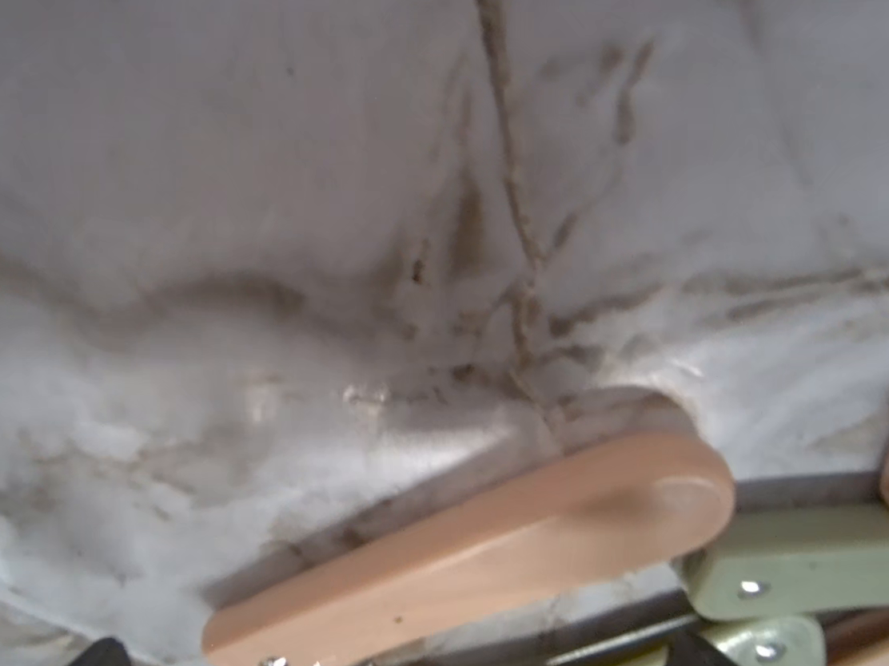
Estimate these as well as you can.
Q: length the pink knife located at [470, 564] please
Report lengths in centimeters. A rough figure will do. Tell me briefly.
A: From one end to the other, the pink knife located at [470, 564] is roughly 10 cm.
